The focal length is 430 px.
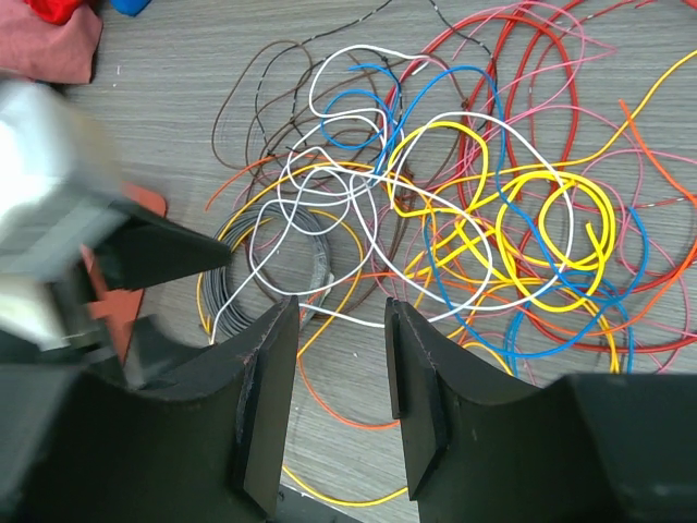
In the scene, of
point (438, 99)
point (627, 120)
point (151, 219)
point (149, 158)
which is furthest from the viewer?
point (149, 158)

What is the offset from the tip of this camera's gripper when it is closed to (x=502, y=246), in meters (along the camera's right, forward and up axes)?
(0.093, 0.103, 0.026)

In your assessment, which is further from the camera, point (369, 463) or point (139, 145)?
point (139, 145)

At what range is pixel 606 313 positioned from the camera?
25.5 cm

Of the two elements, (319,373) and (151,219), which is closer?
(151,219)

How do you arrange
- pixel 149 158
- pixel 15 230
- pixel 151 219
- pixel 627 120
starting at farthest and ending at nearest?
pixel 149 158, pixel 627 120, pixel 151 219, pixel 15 230

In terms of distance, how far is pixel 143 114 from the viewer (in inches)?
17.33

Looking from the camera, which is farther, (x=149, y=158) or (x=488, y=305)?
(x=149, y=158)

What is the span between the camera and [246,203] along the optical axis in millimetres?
371

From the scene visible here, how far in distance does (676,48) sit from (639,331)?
17.9cm

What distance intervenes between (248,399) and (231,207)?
1.044ft

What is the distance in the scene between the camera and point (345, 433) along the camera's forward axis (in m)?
0.308

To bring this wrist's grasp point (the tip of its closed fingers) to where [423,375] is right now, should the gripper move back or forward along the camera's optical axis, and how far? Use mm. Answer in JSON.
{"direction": "back", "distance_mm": 62}

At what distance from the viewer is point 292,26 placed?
1.258 ft

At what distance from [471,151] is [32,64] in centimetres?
46.5

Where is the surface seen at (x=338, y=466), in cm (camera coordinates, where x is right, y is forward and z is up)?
(-0.9, 30.6, -14.8)

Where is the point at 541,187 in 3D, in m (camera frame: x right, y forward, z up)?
(0.127, 0.281, 0.048)

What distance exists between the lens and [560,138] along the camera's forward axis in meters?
0.282

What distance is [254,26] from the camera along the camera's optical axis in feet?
1.314

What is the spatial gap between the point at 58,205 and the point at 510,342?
252mm

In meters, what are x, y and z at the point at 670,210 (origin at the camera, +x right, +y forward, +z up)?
(0.192, 0.253, 0.030)

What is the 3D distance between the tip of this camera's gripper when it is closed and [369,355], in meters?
0.169

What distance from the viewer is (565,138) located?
281mm

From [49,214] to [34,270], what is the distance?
0.025m

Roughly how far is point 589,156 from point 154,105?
1.323 ft

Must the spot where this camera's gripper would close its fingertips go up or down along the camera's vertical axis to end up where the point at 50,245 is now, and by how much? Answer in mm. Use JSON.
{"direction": "up", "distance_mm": 22}

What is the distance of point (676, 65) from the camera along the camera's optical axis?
26.3cm
